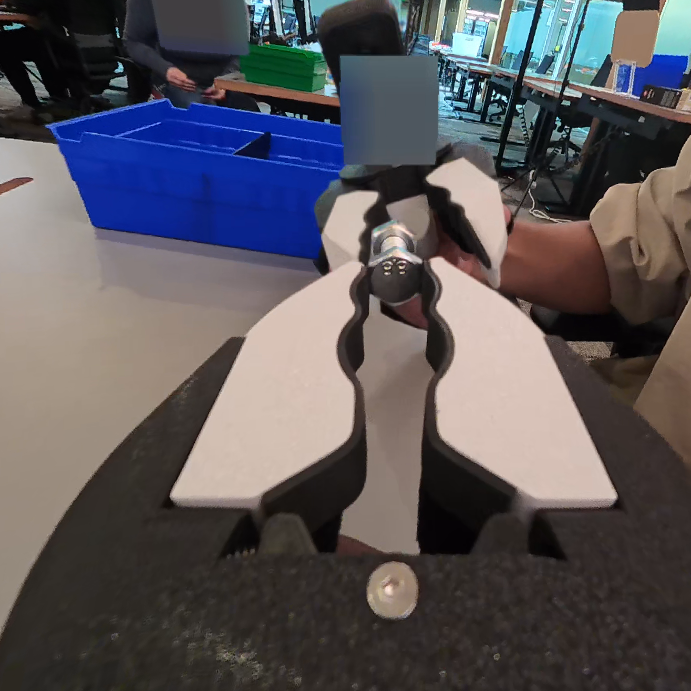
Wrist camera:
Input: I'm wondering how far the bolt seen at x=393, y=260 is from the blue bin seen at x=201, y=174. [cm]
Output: 34.6
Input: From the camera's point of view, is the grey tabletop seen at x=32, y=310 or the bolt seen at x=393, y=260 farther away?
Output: grey tabletop
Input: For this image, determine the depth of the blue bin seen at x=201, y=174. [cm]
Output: 40.4
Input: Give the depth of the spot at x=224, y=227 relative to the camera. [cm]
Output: 44.4
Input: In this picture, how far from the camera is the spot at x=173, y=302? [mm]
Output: 377
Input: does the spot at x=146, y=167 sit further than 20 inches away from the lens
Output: no
